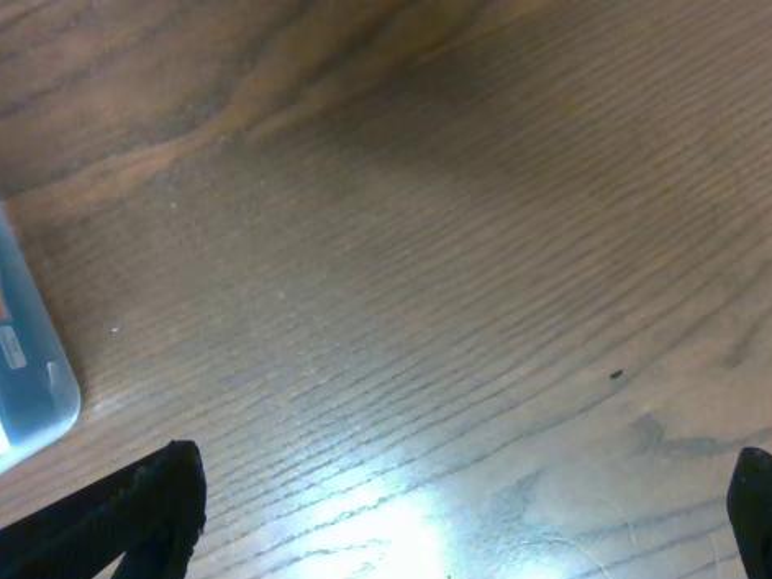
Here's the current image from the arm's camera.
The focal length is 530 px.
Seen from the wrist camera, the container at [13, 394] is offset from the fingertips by 6.3 in left.
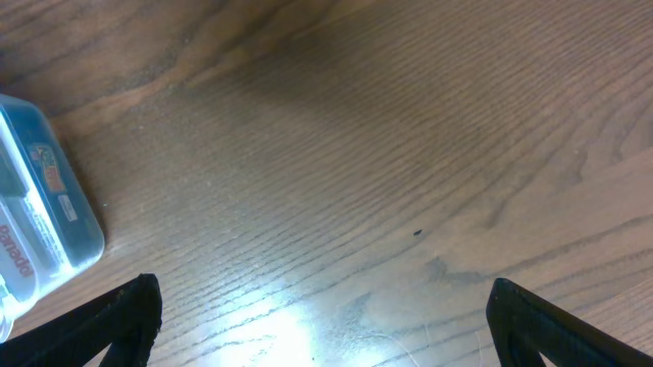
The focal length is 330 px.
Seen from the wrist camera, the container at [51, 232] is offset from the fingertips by 6.0 in left.
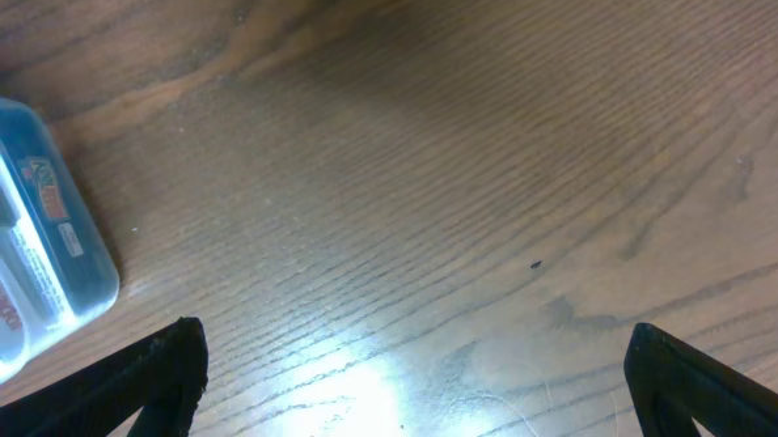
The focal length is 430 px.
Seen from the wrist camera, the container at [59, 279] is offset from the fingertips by 6.1 in left.
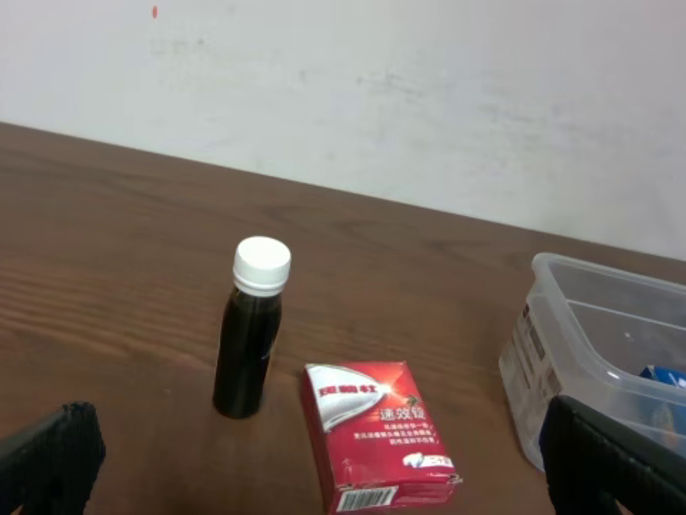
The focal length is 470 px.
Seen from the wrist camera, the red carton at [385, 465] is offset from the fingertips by 1.6 in right.
